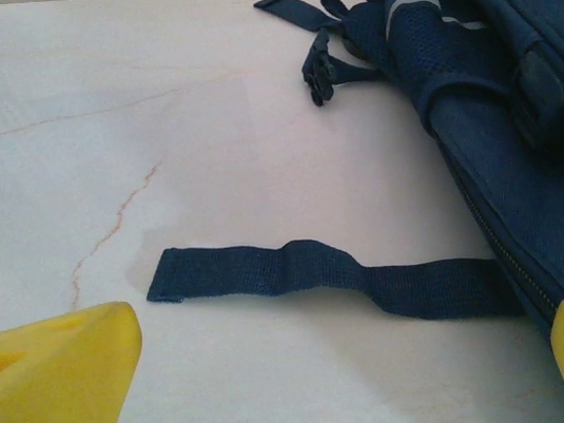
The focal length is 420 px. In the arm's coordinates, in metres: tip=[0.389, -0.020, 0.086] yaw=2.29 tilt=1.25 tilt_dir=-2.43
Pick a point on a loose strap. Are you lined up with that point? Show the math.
Loose strap: at (317, 275)
Spot straight below the gripper: (347, 410)
Offset right in the picture ≈ -0.012 m
Offset up in the picture ≈ 0.046 m
Picture right, in the arm's axes = (cos(yaw), sin(yaw)) = (cos(2.29), sin(2.29)) = (-0.659, 0.752)
Picture up, in the arm's axes = (-sin(yaw), cos(yaw)) = (-0.752, -0.659)
Move = offset right * picture right + offset up * picture up = -0.012 * (-0.659, 0.752) + 0.046 * (-0.752, -0.659) = (-0.027, -0.039) m
Goal = tip + move = (0.389, -0.020) + (-0.027, -0.039) = (0.362, -0.059) m
Length of the move = sqrt((-0.027)^2 + (-0.039)^2) = 0.047 m
Lined up (within 0.02 m)? 0.047 >= 0.02, so no
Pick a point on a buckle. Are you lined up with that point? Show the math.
Buckle: at (317, 75)
Spot straight below the gripper: (347, 410)
Offset right in the picture ≈ -0.016 m
Offset up in the picture ≈ 0.181 m
Picture right, in the arm's axes = (cos(yaw), sin(yaw)) = (cos(2.29), sin(2.29)) = (-0.659, 0.752)
Picture up, in the arm's axes = (-sin(yaw), cos(yaw)) = (-0.752, -0.659)
Move = offset right * picture right + offset up * picture up = -0.016 * (-0.659, 0.752) + 0.181 * (-0.752, -0.659) = (-0.126, -0.131) m
Goal = tip + move = (0.389, -0.020) + (-0.126, -0.131) = (0.263, -0.151) m
Length of the move = sqrt((-0.126)^2 + (-0.131)^2) = 0.182 m
Lined up (within 0.02 m)? 0.182 >= 0.02, so no
